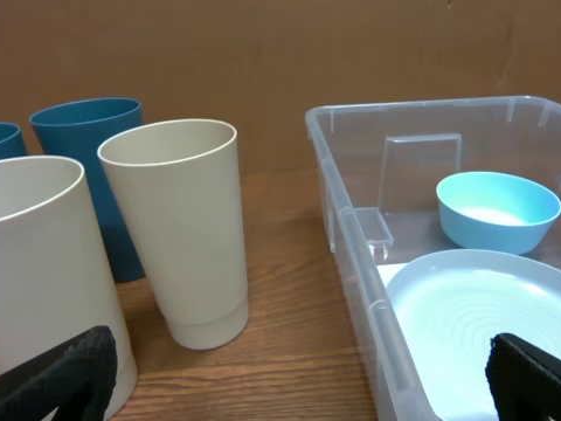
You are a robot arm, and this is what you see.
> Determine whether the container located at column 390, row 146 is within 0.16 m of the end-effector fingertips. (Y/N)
N.
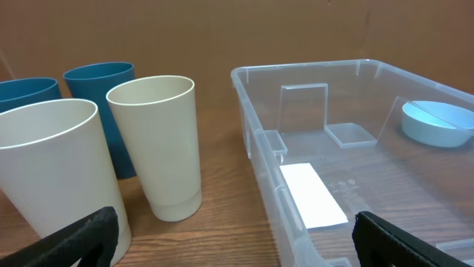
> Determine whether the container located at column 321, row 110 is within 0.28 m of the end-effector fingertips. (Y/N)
N.
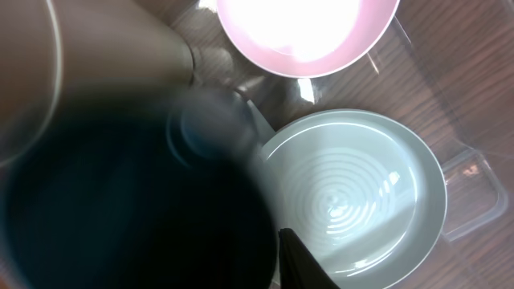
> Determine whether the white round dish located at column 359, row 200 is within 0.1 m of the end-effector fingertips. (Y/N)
N.
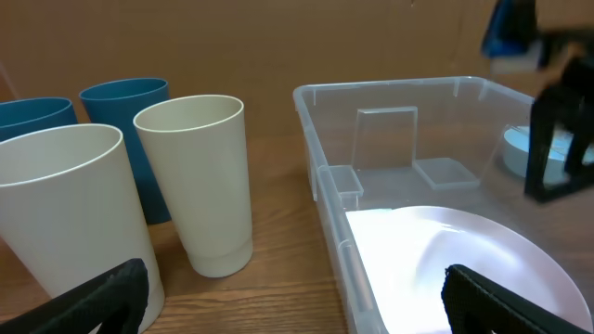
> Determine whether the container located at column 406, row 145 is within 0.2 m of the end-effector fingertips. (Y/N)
N.
